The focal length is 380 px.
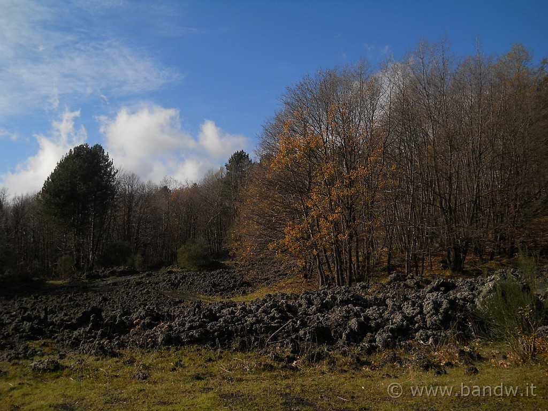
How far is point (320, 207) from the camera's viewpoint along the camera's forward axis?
1664 cm

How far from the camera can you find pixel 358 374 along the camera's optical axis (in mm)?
7031

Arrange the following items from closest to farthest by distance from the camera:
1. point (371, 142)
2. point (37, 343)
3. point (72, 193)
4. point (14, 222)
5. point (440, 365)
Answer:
point (440, 365) < point (37, 343) < point (371, 142) < point (72, 193) < point (14, 222)

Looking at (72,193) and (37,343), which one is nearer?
(37,343)

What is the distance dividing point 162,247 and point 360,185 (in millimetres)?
41981

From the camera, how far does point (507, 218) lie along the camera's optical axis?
835 inches

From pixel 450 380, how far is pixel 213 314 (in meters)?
6.38

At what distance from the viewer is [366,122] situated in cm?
1822

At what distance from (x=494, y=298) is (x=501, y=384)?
204 centimetres

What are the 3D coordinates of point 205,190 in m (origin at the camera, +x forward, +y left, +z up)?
(63.00, 11.50, 2.55)

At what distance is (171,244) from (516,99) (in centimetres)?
4608

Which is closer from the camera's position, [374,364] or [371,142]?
[374,364]

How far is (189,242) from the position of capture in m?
38.5

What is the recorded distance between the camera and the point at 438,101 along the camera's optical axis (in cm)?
2069

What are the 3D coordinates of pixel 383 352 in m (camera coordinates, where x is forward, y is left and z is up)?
(7.98, -2.33, -3.12)

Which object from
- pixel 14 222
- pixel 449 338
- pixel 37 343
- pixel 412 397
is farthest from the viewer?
pixel 14 222

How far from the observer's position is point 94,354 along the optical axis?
8.67m

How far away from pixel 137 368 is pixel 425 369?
570 cm

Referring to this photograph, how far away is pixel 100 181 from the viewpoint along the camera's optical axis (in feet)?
112

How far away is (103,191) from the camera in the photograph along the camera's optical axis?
1356 inches

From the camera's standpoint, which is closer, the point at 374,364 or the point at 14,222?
the point at 374,364

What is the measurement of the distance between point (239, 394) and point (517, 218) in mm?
20751

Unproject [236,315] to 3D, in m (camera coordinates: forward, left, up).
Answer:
(10.26, 1.03, -2.99)
